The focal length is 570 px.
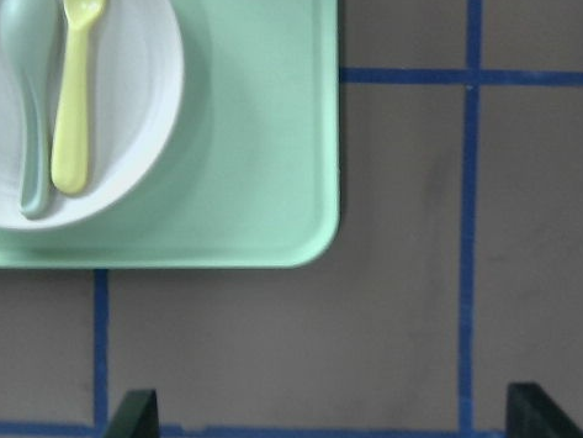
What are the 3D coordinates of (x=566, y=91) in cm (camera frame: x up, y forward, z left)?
(8.3, 37.3, -18.0)

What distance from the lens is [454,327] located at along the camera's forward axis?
386 mm

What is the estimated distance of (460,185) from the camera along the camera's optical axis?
37.8 cm

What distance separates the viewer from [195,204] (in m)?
0.376

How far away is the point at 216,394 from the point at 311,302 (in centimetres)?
8.8

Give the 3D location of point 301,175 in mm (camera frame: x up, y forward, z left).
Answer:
(28, 374, -6)

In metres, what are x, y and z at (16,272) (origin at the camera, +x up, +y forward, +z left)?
(-0.035, 0.381, 0.183)

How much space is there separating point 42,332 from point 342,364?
0.660 ft

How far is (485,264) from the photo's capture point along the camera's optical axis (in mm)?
382

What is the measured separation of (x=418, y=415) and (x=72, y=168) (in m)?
0.279

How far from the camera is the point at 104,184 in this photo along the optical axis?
367mm

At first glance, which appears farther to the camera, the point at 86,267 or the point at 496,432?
the point at 496,432

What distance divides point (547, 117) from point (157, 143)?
0.254 m

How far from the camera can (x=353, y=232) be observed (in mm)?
380

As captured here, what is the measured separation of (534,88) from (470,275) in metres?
0.130

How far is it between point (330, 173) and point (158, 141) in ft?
0.363

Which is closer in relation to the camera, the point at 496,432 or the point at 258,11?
the point at 258,11

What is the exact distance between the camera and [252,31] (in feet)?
1.209

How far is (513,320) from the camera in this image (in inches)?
15.19

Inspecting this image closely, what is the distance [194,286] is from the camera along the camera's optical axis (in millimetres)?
382
